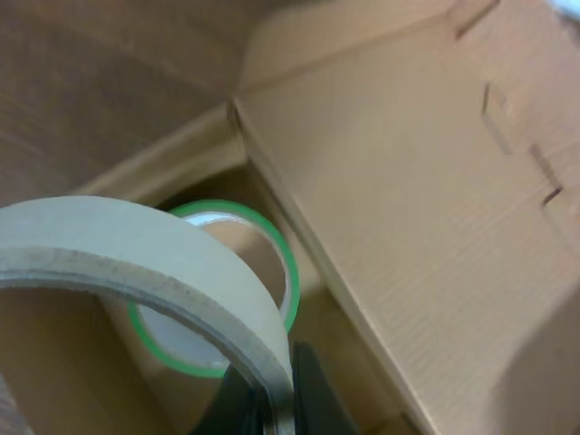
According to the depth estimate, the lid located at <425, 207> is 0.18 m from the camera.
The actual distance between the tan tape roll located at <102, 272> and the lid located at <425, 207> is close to 0.15 m.
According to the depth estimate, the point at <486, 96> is 0.20 m from the camera.
